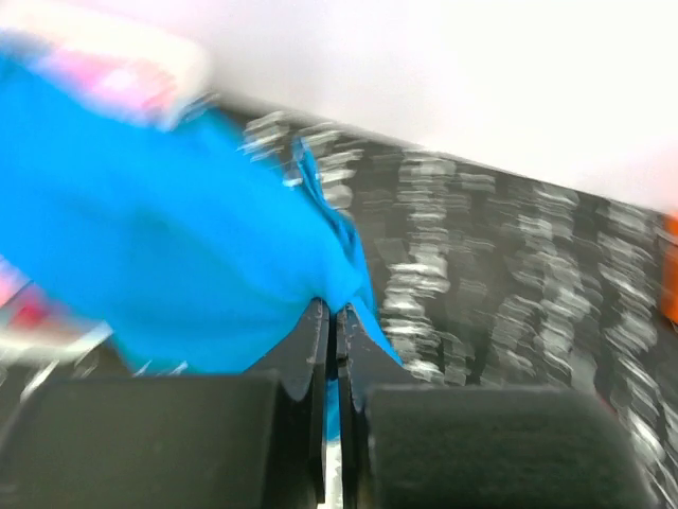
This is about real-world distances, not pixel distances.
| pixel (447, 67) → pixel (433, 378) length | 36.4cm |
| depth to pixel (433, 378) | 50.1cm |
| less depth (pixel (659, 214) vs pixel (643, 408)) | pixel (643, 408) |
| depth to pixel (400, 211) | 56.6cm |
| estimated depth of pixel (586, 105) | 48.3cm |
| pixel (447, 67) depth from viewpoint | 46.6cm |
| depth at pixel (340, 83) | 51.9cm |
| pixel (659, 214) / pixel (586, 105) distance | 30.9cm |
